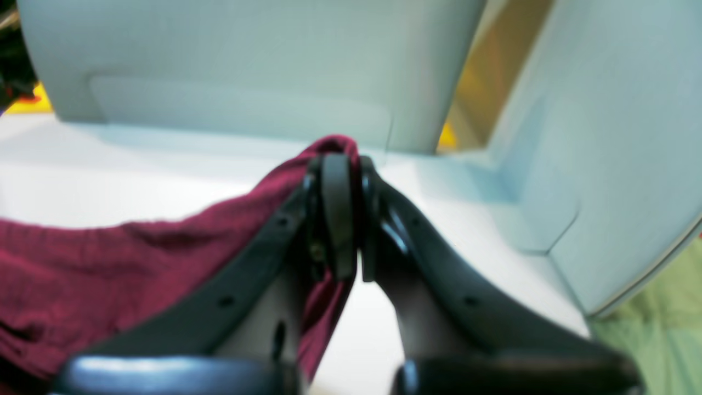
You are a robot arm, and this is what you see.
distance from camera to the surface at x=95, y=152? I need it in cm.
53.8 cm.

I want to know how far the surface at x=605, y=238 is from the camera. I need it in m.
0.359 m.

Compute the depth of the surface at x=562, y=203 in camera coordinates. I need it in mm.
426 mm.

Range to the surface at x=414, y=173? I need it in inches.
22.8 in.

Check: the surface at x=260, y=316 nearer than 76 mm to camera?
Yes.

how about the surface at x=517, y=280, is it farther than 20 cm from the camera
Yes.

